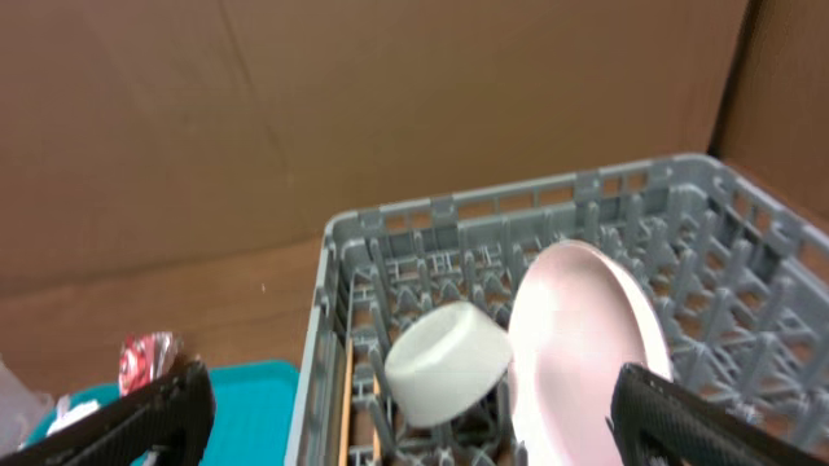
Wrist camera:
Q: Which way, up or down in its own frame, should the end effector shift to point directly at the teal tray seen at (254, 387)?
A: Down.
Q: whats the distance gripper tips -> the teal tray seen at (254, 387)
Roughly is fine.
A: Approximately 436 millimetres.
